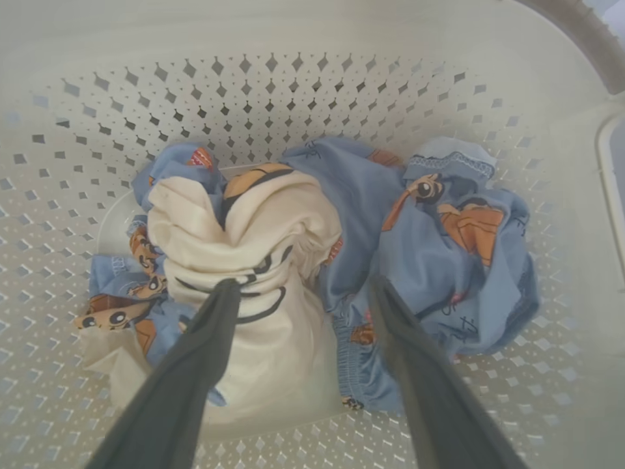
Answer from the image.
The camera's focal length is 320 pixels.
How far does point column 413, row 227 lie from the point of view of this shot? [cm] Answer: 17.1
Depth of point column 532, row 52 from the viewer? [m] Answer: 0.155
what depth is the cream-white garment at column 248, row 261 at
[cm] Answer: 16.3
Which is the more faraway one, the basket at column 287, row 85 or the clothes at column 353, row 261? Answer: clothes
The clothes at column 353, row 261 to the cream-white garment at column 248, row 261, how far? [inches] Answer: 2.9
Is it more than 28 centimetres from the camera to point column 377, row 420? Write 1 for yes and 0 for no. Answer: 0
